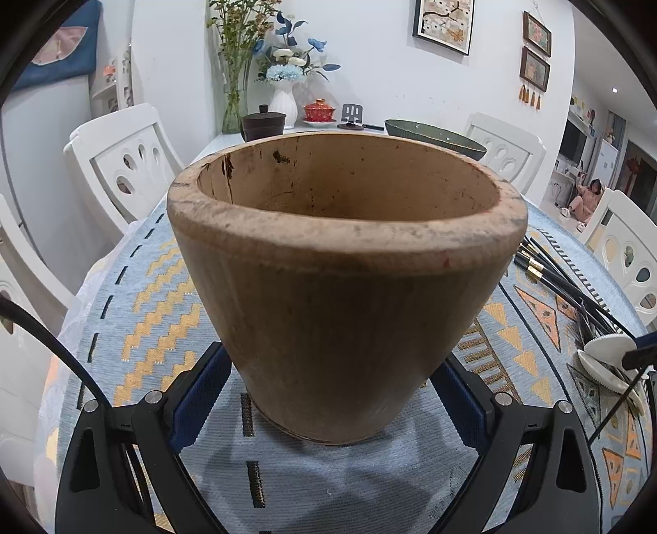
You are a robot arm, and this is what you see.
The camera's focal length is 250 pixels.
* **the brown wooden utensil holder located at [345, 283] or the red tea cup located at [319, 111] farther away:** The red tea cup.
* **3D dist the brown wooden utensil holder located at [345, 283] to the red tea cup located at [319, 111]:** 86 cm.
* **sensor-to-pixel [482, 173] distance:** 7 cm.
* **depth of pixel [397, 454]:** 11 cm.
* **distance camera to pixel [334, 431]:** 9 cm.
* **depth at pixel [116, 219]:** 29 cm.
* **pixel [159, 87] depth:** 46 cm.
